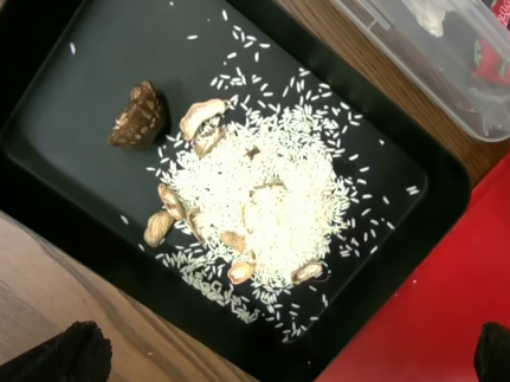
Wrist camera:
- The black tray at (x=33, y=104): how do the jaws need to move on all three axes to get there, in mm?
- 166 mm left, 24 mm up, 177 mm forward
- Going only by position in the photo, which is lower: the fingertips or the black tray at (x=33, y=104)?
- the fingertips
